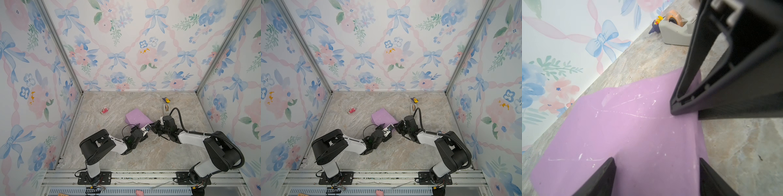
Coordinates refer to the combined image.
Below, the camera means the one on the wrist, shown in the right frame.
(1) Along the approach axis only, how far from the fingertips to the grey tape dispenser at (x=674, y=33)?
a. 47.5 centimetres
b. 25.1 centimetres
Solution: b.
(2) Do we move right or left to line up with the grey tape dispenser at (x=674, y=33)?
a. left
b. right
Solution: b.
